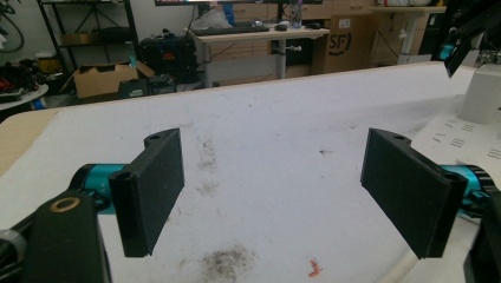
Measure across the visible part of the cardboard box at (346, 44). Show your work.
True span ≈ 56.6 cm
Edge pixels: (314, 44), (372, 44)
Span in pixels = 372 − 314 = 58 px
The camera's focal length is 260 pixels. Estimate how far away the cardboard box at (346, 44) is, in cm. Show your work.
Distance from the camera = focal length × true span / span in pixels = 260 × 56.6 / 58 = 253.7 cm
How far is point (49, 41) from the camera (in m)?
2.495
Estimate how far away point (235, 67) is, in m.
1.918
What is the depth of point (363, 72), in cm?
54.1
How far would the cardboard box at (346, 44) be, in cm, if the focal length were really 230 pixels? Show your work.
Distance from the camera = focal length × true span / span in pixels = 230 × 56.6 / 58 = 224.4 cm
